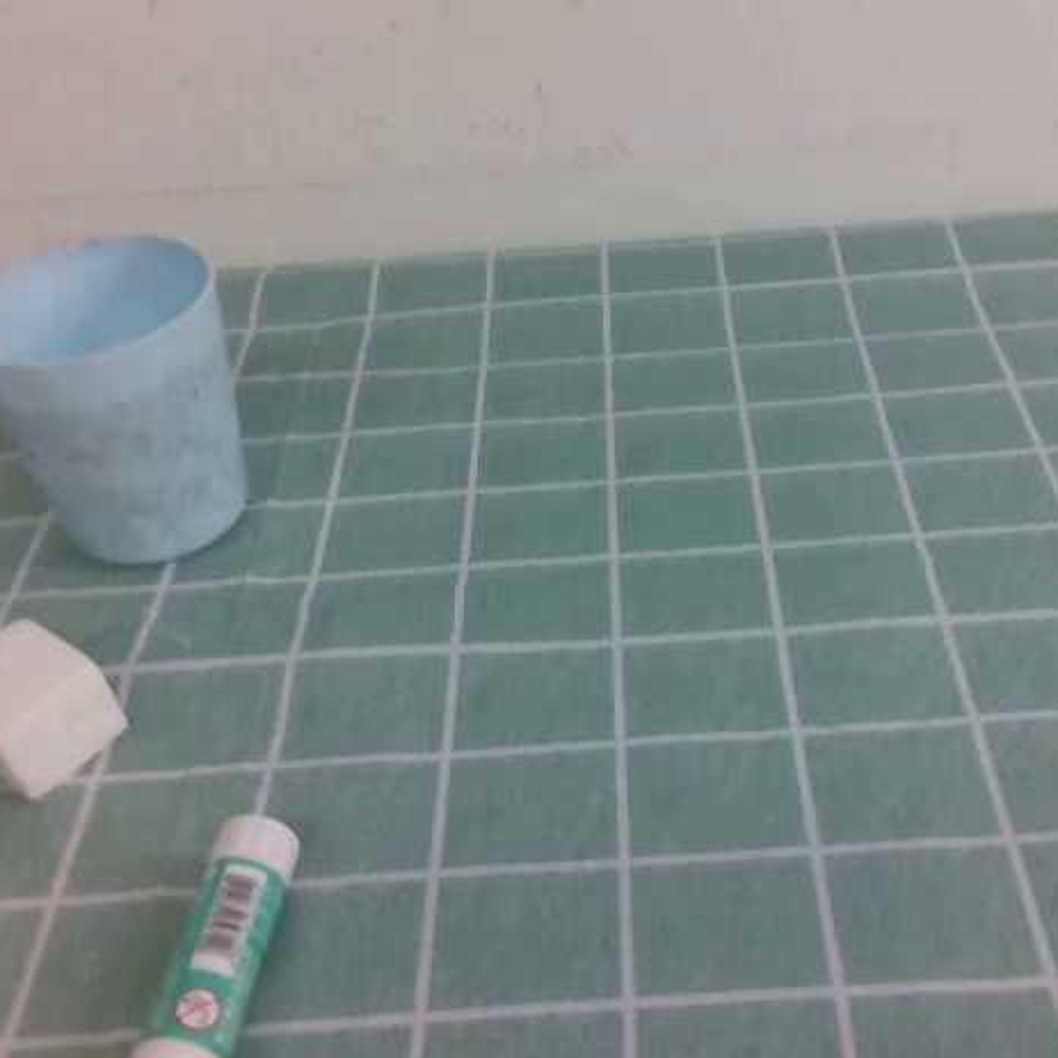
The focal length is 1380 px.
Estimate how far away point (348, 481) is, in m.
0.476
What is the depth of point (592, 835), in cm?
35.5
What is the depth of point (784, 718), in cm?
38.2
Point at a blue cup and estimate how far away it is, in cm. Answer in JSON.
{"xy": [110, 401], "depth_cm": 40.2}
